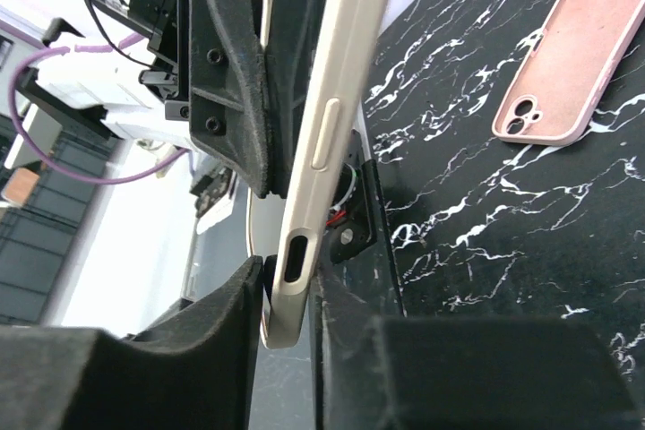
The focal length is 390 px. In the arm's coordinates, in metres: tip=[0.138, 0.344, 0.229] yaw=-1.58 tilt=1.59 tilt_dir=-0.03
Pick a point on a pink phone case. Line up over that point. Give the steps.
Pink phone case: pixel (590, 27)
Spot straight below the gripper: (540, 381)
Offset right in the picture ≈ 0.153 m
Offset up in the picture ≈ 0.243 m
Picture right, in the arm's axes = (cos(yaw), sin(yaw)) = (cos(-1.58), sin(-1.58)) = (-0.009, -1.000)
Picture up, in the arm's axes = (-sin(yaw), cos(yaw)) = (1.000, -0.009)
Move = offset right · picture right + offset up · picture up = 0.153 · (-0.009, -1.000) + 0.243 · (1.000, -0.009) = (0.242, -0.155) m
Goal = tip + move = (0.138, 0.344) + (0.242, -0.155) = (0.380, 0.189) m
Length of the move = √(0.242² + (-0.155)²) = 0.287 m
Lined up before moving (within 0.02 m)? 0.287 ≥ 0.02, so no
